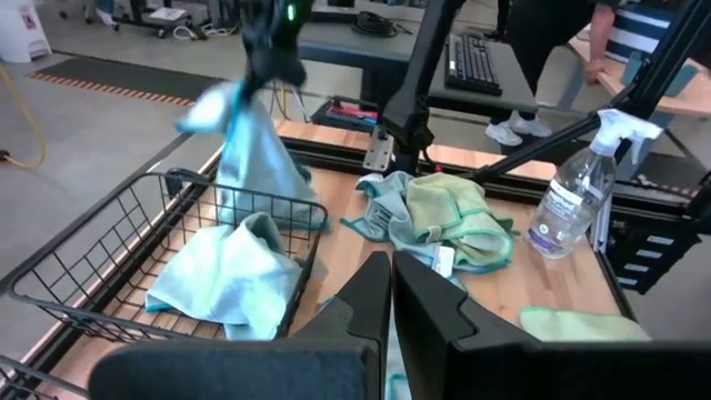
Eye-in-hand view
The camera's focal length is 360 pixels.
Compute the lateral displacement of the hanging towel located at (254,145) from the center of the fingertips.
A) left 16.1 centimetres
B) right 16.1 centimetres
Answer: A
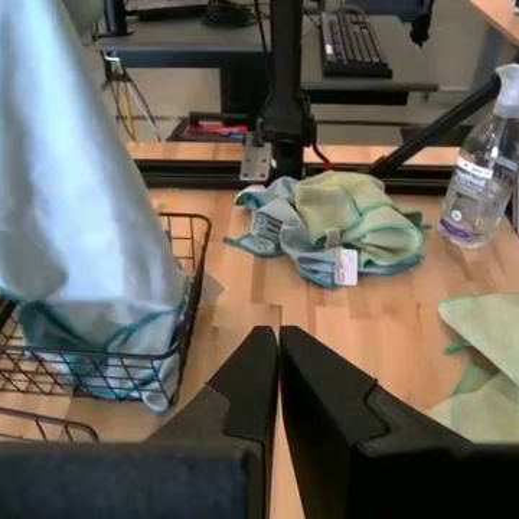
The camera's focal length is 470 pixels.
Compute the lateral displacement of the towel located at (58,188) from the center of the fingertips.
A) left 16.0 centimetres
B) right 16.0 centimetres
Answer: A
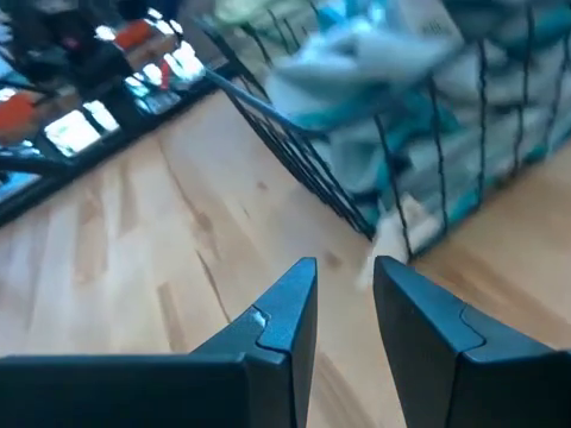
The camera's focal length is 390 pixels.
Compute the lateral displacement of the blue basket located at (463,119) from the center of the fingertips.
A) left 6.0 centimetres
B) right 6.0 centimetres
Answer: B
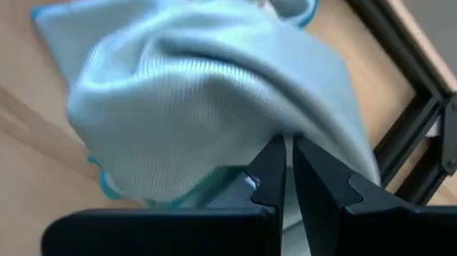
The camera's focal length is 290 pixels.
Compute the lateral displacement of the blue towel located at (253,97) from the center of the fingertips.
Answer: left 1.5 centimetres
